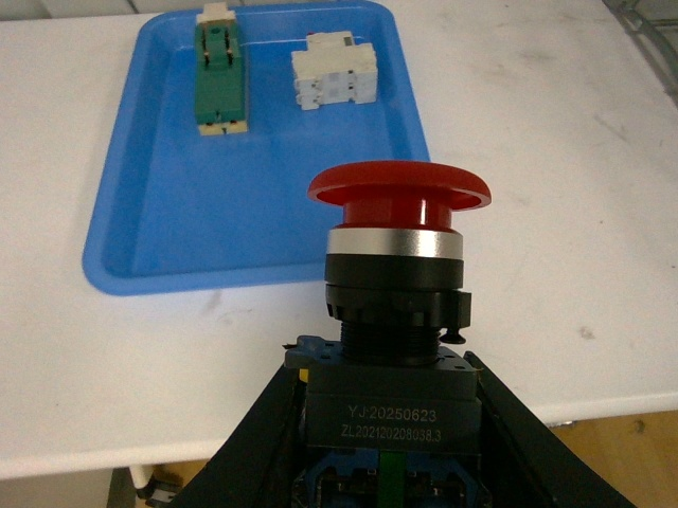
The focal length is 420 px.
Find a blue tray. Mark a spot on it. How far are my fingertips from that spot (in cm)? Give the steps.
Where the fingertips would meet: at (375, 349), depth ≈ 10.2 cm
Blue tray: at (198, 212), depth ≈ 35.3 cm
Forward = object depth - fingertip depth = 35.3 - 10.2 = 25.1 cm
Right of the fingertips ≈ -12.6 cm
Down from the fingertips ≈ -6.2 cm
Straight-line distance = sqrt(forward^2 + right^2 + down^2) = sqrt(25.1^2 + (-12.6)^2 + (-6.2)^2) = 28.8 cm
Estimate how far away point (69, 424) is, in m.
0.273
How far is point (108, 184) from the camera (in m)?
0.327
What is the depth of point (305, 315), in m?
0.308
